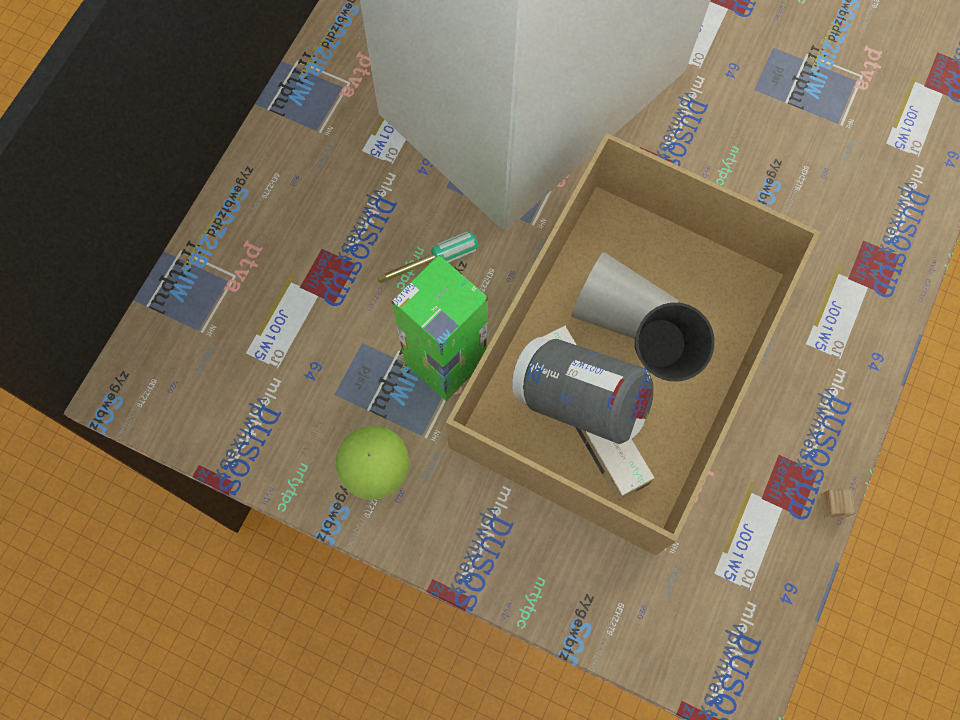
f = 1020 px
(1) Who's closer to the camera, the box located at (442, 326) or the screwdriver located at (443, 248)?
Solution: the box
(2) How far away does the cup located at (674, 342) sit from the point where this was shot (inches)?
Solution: about 44.1 inches
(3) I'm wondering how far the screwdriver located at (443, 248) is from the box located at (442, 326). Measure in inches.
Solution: about 9.7 inches
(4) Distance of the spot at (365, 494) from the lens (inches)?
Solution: about 43.0 inches
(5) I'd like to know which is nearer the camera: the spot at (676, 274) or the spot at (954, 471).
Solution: the spot at (676, 274)
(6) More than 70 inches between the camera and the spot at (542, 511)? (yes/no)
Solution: no
